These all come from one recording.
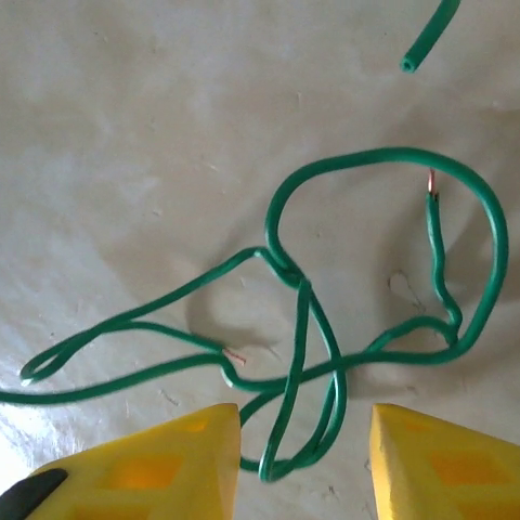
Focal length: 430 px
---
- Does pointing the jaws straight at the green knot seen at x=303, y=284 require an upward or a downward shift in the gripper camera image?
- Up.
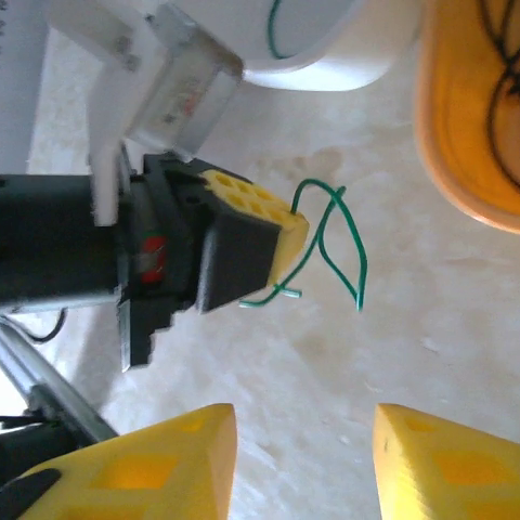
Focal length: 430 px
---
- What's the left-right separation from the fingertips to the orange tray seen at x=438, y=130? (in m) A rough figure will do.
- 0.05 metres right.
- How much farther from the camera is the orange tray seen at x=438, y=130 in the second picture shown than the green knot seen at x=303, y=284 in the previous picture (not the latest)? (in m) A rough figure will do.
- 0.05 metres.
